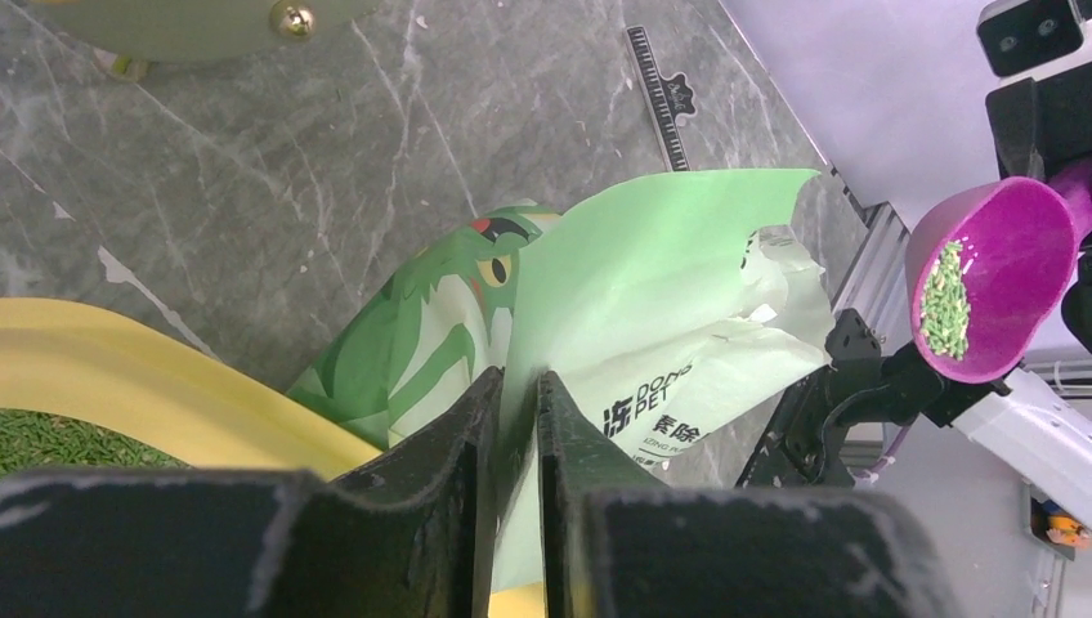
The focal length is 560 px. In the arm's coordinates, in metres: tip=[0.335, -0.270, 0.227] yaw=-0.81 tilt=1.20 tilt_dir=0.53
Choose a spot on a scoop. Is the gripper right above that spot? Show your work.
Scoop: at (1017, 225)
Spot straight below the gripper: (406, 405)
Error right in the picture: about 0.205 m
Error up in the picture: about 0.072 m
Picture right, in the arm's axes = (cos(yaw), sin(yaw)) = (cos(-0.81), sin(-0.81)) = (0.689, -0.724)
Picture up, in the arm's axes = (-sin(yaw), cos(yaw)) = (0.724, 0.689)
Move = error right * picture right + error up * picture up = 0.205 * (0.689, -0.724) + 0.072 * (0.724, 0.689) = (0.193, -0.099) m
Goal = tip + move = (0.335, -0.270) + (0.193, -0.099) = (0.528, -0.369) m
Length of the move = sqrt(0.193^2 + (-0.099)^2) = 0.217 m
Lined up (within 0.02 m)? 0.217 >= 0.02, so no
